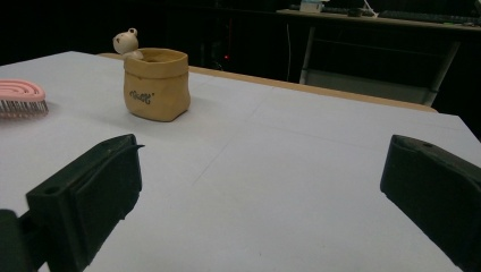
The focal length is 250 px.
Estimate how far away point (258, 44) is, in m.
1.705
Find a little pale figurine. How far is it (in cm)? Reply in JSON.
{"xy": [126, 42], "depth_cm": 28.2}
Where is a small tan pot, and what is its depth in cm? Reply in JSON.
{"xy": [155, 78], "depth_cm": 28.6}
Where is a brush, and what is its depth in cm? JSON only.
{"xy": [22, 95], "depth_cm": 29.0}
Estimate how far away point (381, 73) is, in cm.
152.2
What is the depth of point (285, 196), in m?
0.214
